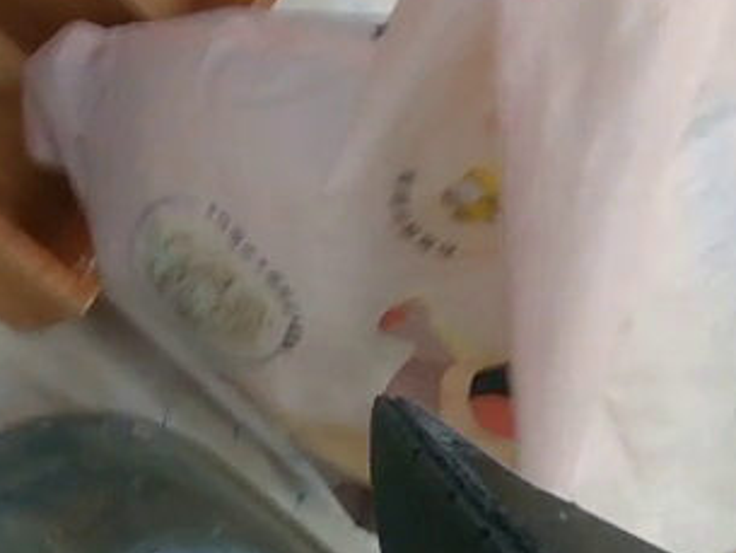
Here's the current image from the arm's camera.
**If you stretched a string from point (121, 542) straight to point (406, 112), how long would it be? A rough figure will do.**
10 cm

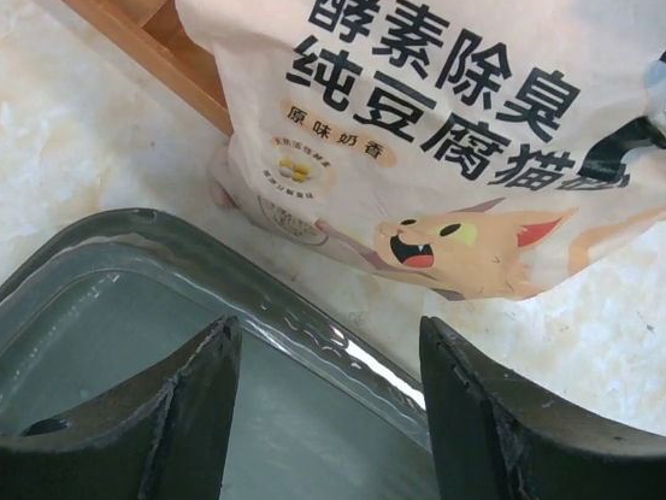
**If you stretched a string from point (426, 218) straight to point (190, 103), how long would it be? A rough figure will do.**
20 cm

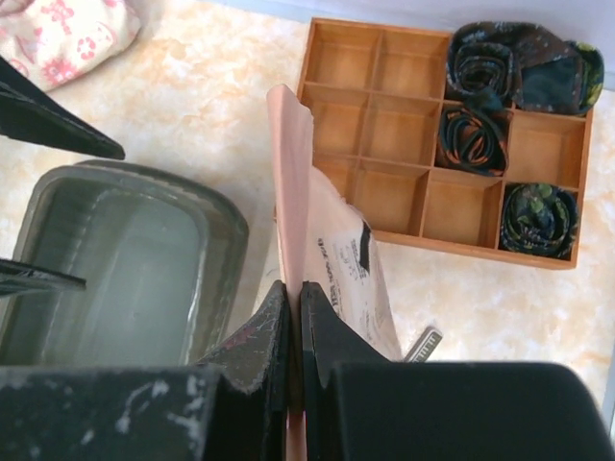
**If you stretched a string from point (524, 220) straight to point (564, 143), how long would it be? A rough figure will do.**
15 cm

